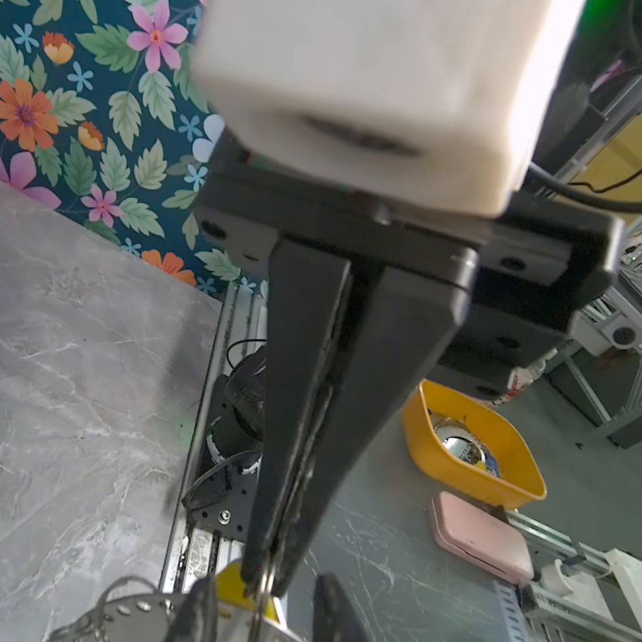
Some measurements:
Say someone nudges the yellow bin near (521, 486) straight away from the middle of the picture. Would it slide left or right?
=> Right.
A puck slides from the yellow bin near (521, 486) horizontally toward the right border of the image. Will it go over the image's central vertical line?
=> No.
